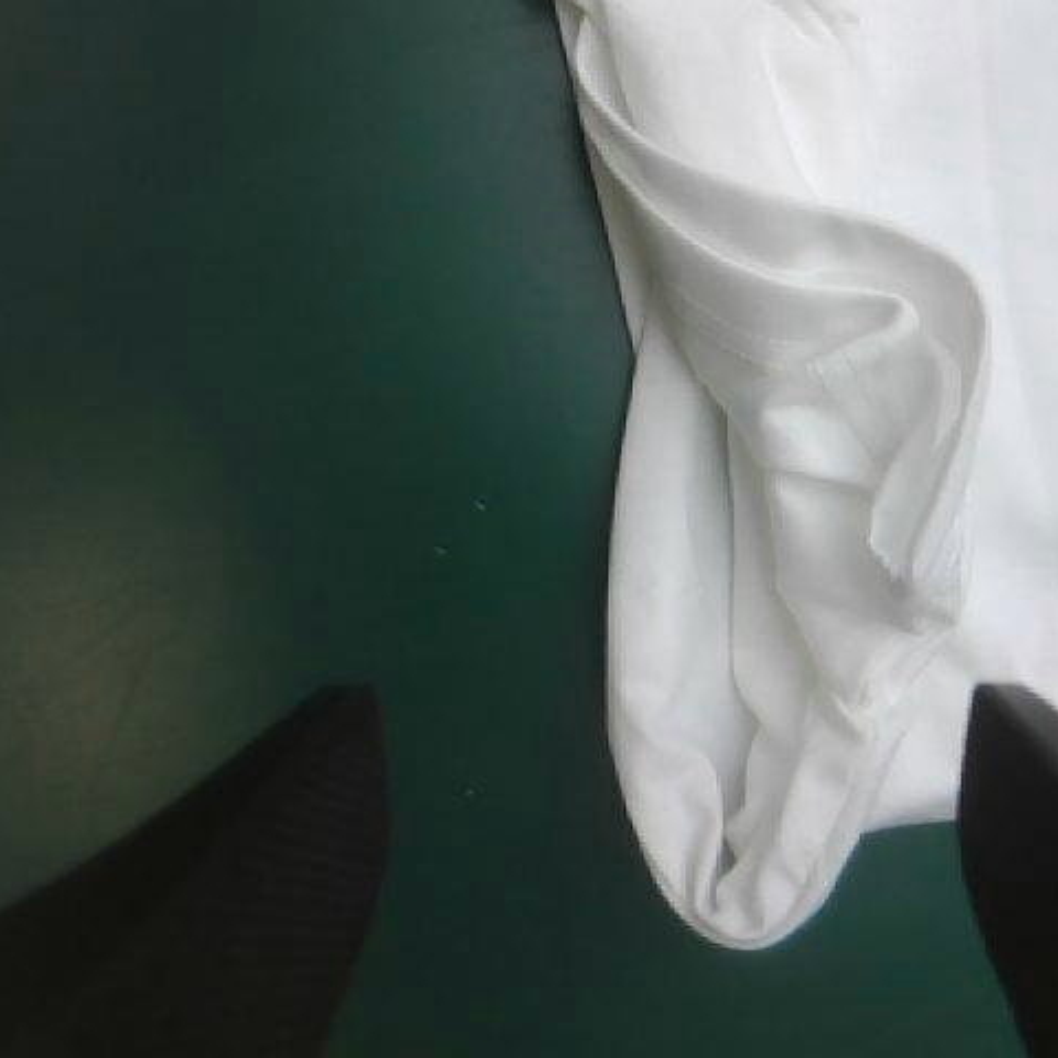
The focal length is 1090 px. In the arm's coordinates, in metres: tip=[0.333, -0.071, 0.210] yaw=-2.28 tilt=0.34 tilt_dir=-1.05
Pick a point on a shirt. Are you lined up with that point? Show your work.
Shirt: at (794, 660)
Going straight down, the gripper lands at: (617, 601)
Offset right in the picture ≈ 0.039 m
Offset up in the picture ≈ -0.015 m
Picture right, in the arm's axes = (cos(yaw), sin(yaw)) = (cos(-2.28), sin(-2.28)) = (-0.651, -0.759)
Picture up, in the arm's axes = (-sin(yaw), cos(yaw)) = (0.759, -0.651)
Move = offset right × picture right + offset up × picture up = 0.039 × (-0.651, -0.759) + (-0.015) × (0.759, -0.651) = (-0.037, -0.020) m
New position = tip + move = (0.333, -0.071) + (-0.037, -0.020) = (0.296, -0.091) m
Length of the move = √((-0.037)² + (-0.020)²) = 0.042 m
Lined up (within 0.02 m)? 0.042 ≥ 0.02, so no
